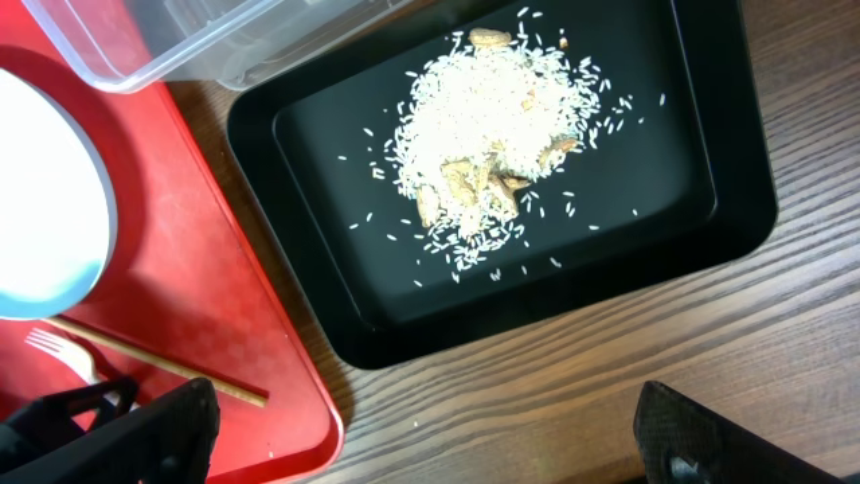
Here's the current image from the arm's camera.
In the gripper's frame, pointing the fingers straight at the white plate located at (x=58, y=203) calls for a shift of 26.2cm to the left and 3.2cm down.
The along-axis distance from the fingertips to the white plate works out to 21.6cm.
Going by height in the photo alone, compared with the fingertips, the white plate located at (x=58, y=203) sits higher.
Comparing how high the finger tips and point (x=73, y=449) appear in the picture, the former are higher.
